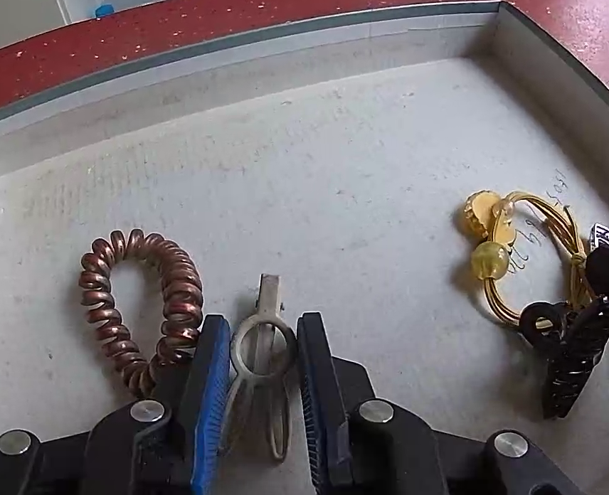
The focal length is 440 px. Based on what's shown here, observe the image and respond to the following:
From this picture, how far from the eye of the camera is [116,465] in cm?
6.3

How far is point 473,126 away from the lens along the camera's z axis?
18.7 cm

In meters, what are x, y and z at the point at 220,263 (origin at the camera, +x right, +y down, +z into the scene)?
(-0.029, 0.006, 0.150)

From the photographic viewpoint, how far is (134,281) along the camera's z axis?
5.74 inches

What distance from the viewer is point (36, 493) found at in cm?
5.8

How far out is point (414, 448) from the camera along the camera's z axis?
72 mm

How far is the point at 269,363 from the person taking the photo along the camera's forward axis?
128 millimetres

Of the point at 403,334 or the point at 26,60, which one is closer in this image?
the point at 403,334

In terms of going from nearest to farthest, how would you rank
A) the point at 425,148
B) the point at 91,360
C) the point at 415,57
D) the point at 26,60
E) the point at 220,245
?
the point at 91,360 → the point at 220,245 → the point at 425,148 → the point at 415,57 → the point at 26,60

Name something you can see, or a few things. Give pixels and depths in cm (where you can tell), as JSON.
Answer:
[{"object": "white tray", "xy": [331, 154], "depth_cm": 17.7}, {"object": "copper coil hair tie", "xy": [139, 297]}, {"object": "silver hair clip", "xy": [260, 350], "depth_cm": 12.9}]

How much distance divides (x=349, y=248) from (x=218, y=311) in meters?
0.050

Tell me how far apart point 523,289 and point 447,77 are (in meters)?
0.120

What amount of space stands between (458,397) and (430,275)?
43 mm

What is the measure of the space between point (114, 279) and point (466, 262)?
0.125 m

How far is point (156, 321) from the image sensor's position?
138 mm

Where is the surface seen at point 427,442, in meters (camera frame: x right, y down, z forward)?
(0.023, 0.036, 0.074)

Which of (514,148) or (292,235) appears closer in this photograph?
(292,235)

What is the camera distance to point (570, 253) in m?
0.149
